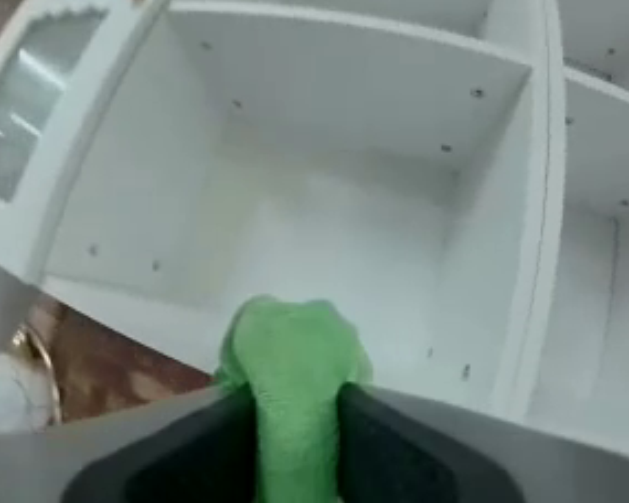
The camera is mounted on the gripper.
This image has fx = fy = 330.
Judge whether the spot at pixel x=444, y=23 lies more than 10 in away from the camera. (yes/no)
yes
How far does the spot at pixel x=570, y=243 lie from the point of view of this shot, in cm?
Around 45.1 cm.
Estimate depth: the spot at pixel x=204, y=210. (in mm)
That's 516 mm.
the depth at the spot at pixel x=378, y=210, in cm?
That's 48.7 cm.
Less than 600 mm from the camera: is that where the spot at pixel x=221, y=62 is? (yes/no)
yes
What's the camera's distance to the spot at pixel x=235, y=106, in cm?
I'd say 49.0 cm.
